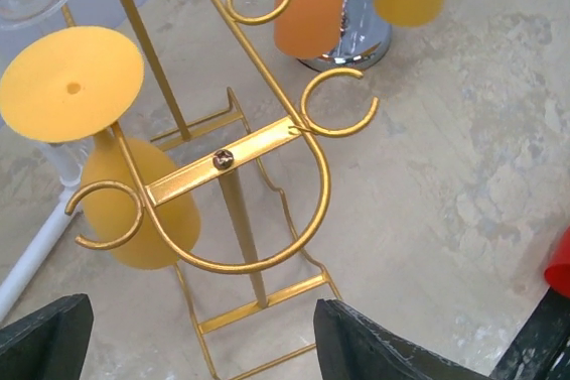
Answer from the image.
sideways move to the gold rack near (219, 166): Right: 6 millimeters
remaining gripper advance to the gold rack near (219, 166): 70 millimeters
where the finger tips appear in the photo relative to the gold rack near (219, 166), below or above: Below
